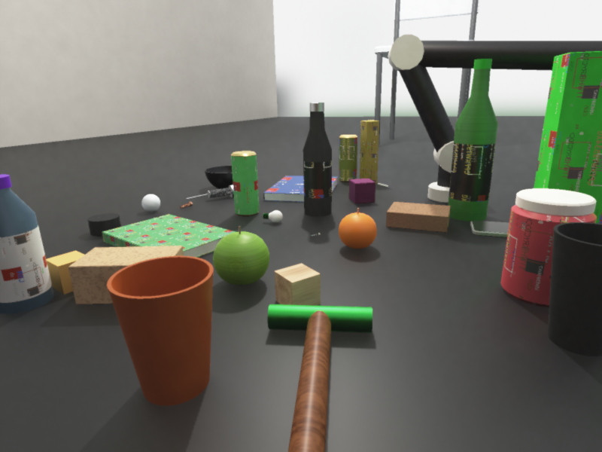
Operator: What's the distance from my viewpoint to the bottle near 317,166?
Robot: 32.2 inches.
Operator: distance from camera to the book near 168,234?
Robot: 27.5 inches.
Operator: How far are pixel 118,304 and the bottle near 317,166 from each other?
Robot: 22.7 inches.
